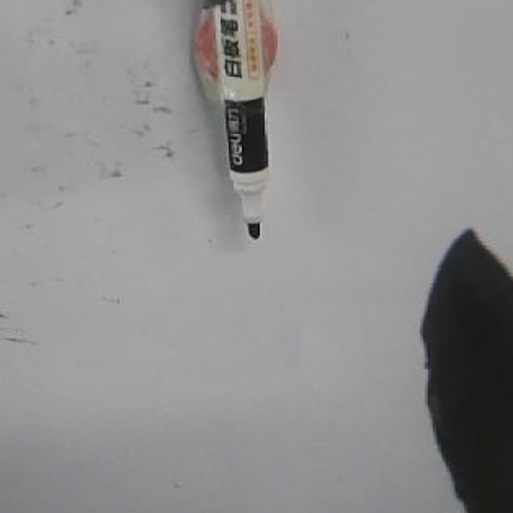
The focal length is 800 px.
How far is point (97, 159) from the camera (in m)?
0.31
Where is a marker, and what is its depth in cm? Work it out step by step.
Position in the image: (234, 46)
Opposite edges: (195, 45), (275, 45)
Size in pixels = 275 - 195 = 80 px
Real size ≈ 2.8 cm
Distance = focal length * real size / size in pixels = 800 * 2.8 / 80 = 28.0 cm
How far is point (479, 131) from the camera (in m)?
0.31
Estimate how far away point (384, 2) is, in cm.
29.3
